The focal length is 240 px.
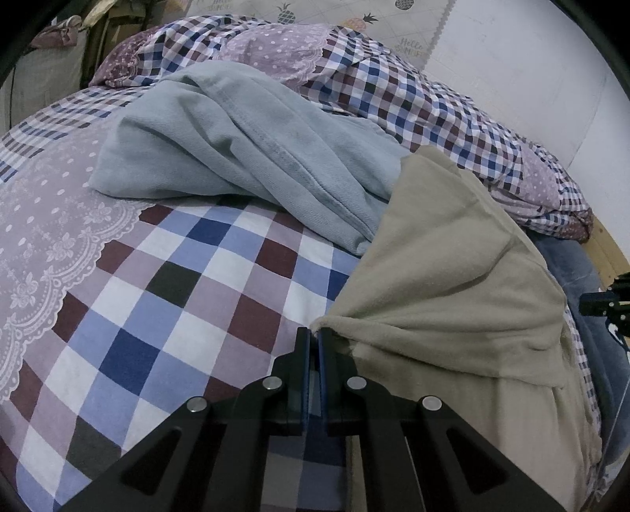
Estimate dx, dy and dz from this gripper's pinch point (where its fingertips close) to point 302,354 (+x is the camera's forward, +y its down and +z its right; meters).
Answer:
(-0.034, -0.001, -0.003)

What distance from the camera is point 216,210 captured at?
16.3 cm

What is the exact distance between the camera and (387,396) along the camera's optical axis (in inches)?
2.72

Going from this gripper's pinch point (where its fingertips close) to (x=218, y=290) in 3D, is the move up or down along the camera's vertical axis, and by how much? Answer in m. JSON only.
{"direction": "up", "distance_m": 0.025}

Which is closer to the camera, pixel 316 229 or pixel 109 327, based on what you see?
pixel 109 327

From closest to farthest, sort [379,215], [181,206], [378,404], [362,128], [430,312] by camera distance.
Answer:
[378,404] < [430,312] < [181,206] < [379,215] < [362,128]

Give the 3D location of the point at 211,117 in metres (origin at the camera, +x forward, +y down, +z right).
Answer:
(0.144, -0.116, -0.074)

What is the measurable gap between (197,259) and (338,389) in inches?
4.00

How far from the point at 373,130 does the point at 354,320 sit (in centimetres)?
39.3

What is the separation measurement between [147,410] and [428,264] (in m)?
0.16

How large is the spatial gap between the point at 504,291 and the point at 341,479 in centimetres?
15.3

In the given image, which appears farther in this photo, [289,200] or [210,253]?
[289,200]

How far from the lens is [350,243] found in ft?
0.59

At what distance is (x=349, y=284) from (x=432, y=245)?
0.06 m

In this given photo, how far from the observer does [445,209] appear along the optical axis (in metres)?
0.15

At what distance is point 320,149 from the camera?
179 mm

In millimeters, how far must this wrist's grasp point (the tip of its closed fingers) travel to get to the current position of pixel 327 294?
29

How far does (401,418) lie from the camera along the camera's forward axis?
2.52 inches

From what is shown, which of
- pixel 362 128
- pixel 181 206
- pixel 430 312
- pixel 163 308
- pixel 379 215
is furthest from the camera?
pixel 362 128

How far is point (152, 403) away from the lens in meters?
0.07

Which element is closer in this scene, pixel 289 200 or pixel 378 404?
pixel 378 404

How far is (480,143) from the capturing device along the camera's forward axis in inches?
17.60

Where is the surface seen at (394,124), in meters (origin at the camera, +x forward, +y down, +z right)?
(0.458, -0.341, 0.194)

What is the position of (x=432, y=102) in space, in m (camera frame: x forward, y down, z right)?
(0.414, -0.403, 0.291)

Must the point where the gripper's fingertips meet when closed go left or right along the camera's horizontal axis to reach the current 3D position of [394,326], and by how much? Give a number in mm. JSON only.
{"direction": "right", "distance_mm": 47}

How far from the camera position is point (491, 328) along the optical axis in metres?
0.12

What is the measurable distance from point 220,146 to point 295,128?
0.220ft
